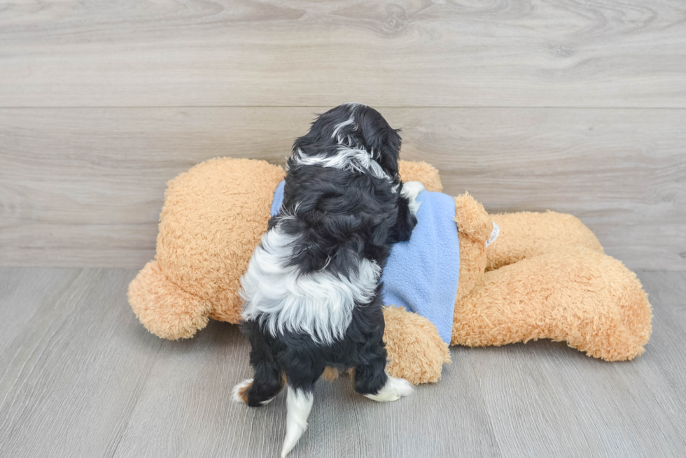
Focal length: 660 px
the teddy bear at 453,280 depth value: 585 millimeters.
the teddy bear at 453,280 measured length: 450 millimeters.
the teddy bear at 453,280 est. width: 193 millimeters.
